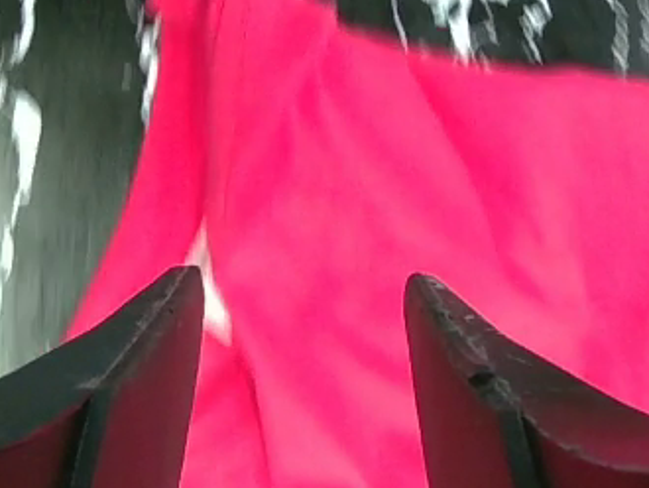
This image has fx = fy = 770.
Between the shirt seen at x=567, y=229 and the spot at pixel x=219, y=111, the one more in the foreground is the spot at pixel x=219, y=111.
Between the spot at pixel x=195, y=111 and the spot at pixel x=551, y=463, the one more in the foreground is the spot at pixel x=551, y=463.
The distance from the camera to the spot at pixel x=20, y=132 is 256 mm.
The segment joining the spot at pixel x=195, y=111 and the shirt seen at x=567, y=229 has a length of 151 mm.
